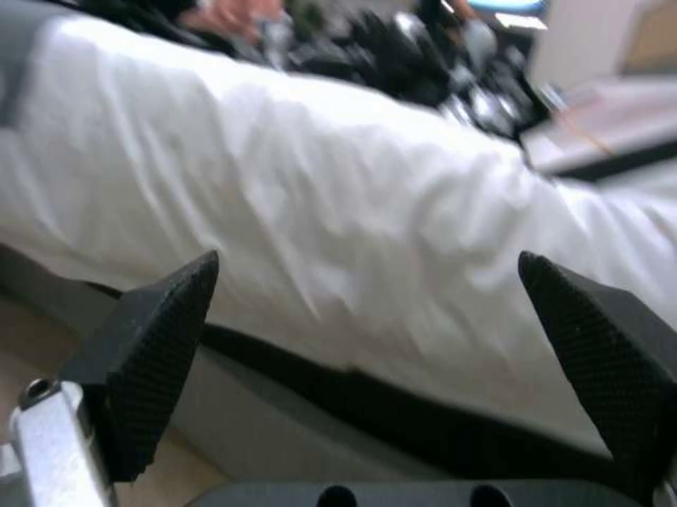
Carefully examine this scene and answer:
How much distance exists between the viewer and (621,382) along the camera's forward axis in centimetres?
7.7
